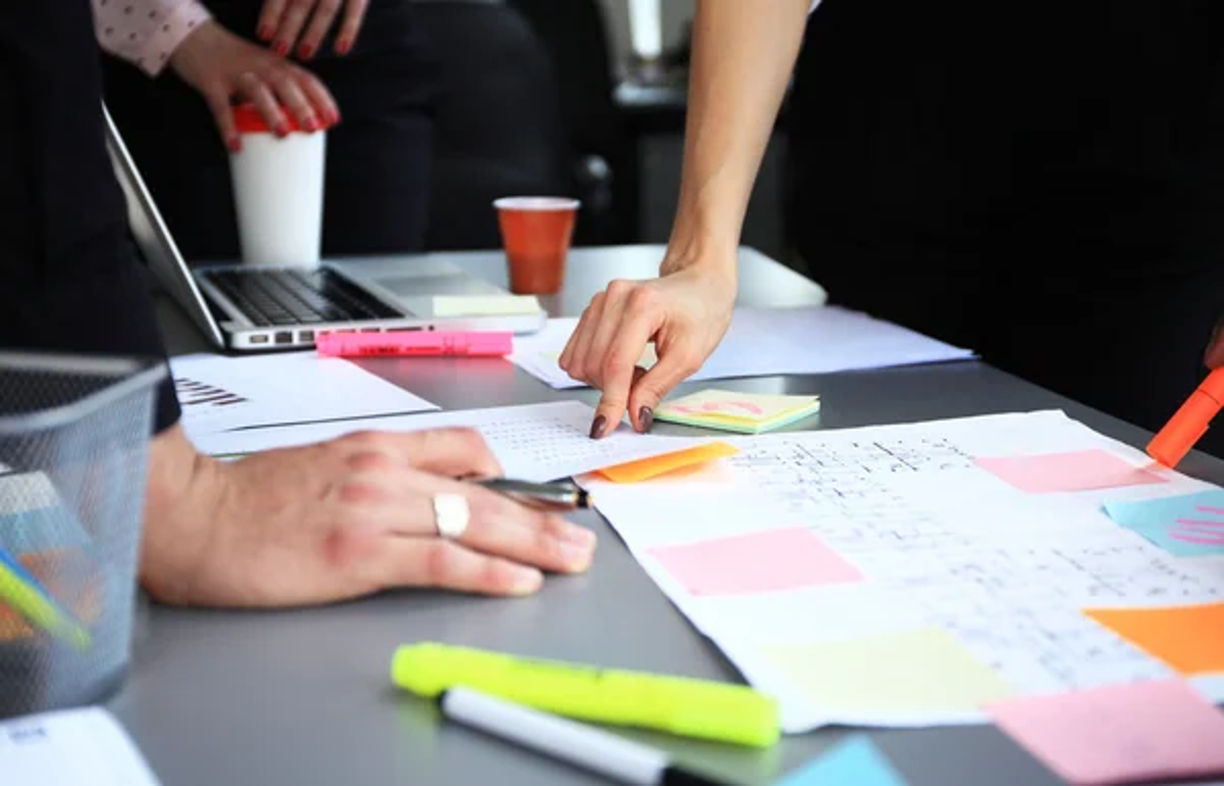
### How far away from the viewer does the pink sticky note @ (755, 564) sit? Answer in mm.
890 mm

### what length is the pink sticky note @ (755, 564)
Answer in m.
0.080 m

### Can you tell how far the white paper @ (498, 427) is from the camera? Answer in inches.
42.2 in

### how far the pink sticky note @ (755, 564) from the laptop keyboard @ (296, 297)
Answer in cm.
54.2 cm

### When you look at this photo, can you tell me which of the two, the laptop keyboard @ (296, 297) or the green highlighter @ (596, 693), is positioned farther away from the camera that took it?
the laptop keyboard

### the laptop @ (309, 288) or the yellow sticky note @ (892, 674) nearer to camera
the yellow sticky note

